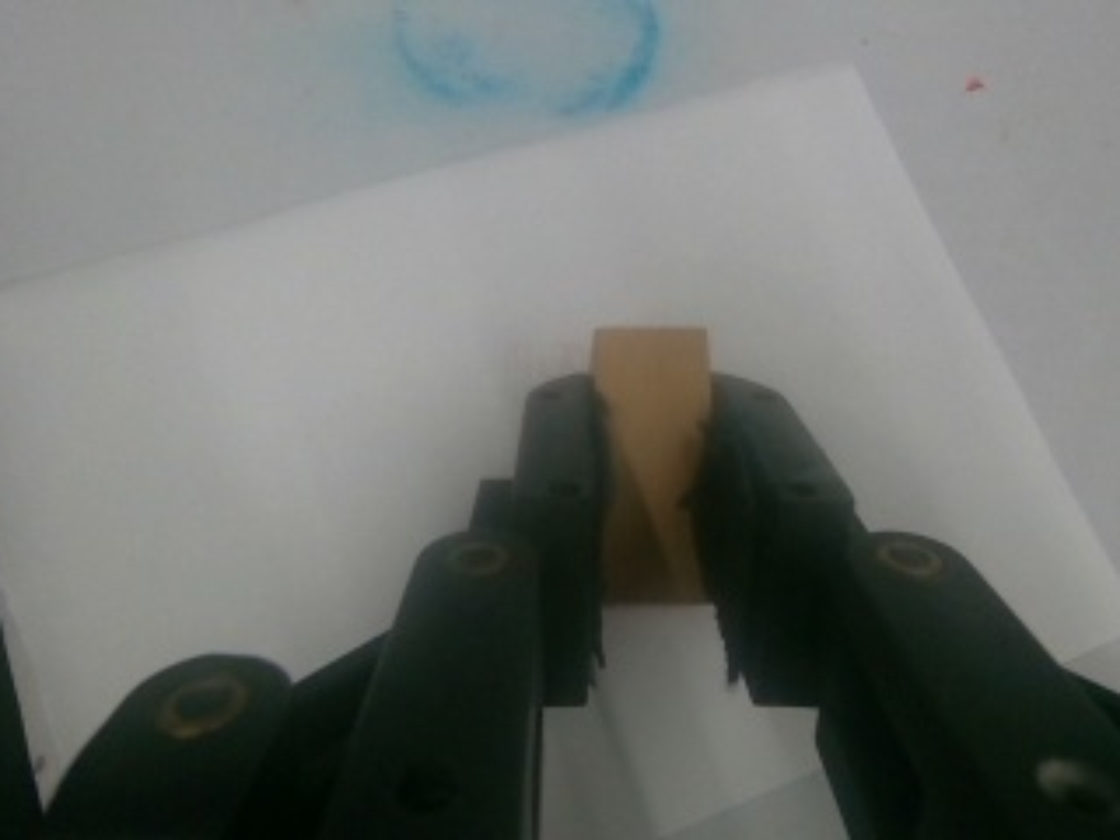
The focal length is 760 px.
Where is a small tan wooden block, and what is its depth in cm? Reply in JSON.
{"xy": [652, 362], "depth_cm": 9.7}
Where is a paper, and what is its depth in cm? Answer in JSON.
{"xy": [250, 386], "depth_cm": 11.6}
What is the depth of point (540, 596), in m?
0.070
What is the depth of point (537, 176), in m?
0.130
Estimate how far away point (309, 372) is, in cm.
11.7
